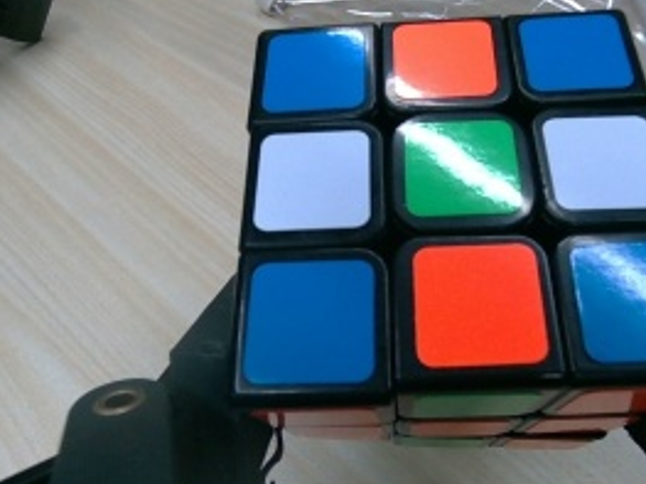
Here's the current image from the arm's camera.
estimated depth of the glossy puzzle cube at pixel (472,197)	71 mm
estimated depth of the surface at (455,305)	64 mm
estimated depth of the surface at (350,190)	74 mm
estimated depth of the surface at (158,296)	192 mm
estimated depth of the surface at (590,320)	61 mm
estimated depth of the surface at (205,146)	226 mm
